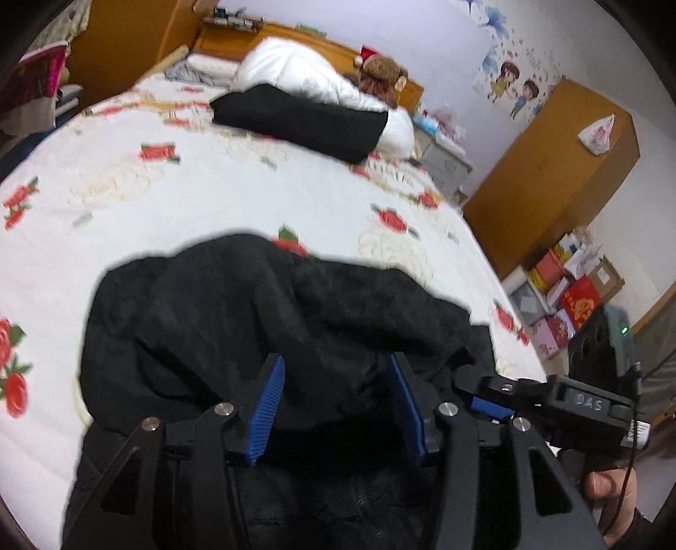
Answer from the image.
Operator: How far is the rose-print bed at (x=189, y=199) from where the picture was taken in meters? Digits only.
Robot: 0.36
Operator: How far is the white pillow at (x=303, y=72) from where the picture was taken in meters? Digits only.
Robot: 0.75
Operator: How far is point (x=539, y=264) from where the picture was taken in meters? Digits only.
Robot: 1.57
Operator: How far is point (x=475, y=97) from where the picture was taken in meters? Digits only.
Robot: 1.31
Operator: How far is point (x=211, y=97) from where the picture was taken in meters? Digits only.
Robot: 0.74
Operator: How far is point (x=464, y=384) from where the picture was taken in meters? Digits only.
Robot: 0.14
